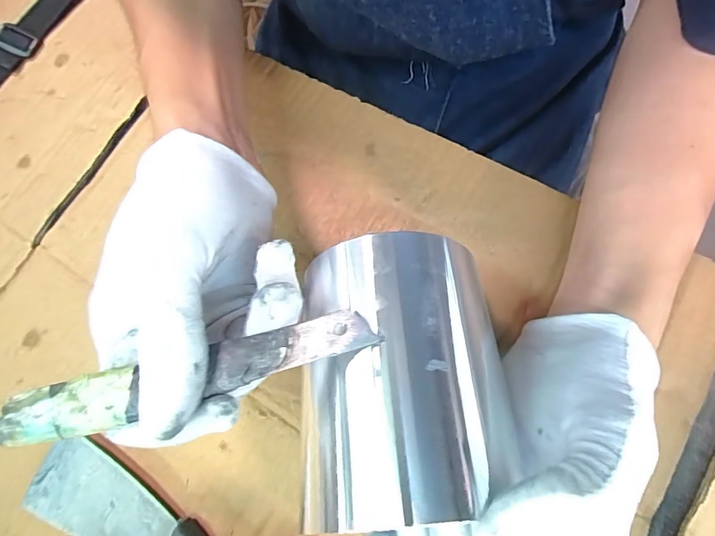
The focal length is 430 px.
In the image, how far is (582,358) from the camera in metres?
0.17

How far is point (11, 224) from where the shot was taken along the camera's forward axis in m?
0.32

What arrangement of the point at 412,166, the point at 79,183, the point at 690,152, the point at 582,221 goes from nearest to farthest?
1. the point at 690,152
2. the point at 582,221
3. the point at 412,166
4. the point at 79,183

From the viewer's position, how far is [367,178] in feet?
0.94

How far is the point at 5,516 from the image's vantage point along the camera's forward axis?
264 mm

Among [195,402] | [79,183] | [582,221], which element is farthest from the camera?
[79,183]

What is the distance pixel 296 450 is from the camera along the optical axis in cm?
24.6

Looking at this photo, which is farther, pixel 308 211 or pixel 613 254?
pixel 308 211

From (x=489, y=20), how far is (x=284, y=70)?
156 millimetres

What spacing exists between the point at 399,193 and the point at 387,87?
4.63 inches

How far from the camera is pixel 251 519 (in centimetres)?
24.1

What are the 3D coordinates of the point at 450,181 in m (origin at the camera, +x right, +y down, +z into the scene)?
(0.061, -0.056, 0.277)

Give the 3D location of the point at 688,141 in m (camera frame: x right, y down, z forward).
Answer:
(0.163, -0.062, 0.206)

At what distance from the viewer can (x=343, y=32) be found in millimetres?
287

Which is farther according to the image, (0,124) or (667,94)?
(0,124)

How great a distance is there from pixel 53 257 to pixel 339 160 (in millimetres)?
212

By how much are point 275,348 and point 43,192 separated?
26.6cm

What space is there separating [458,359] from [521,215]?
0.13m

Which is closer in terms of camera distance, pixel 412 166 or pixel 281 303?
pixel 281 303

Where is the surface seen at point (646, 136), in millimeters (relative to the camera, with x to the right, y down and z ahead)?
(151, -68, 220)

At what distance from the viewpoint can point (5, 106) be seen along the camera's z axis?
13.99 inches

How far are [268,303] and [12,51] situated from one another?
36.4cm

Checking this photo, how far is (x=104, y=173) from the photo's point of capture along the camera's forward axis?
32.0cm
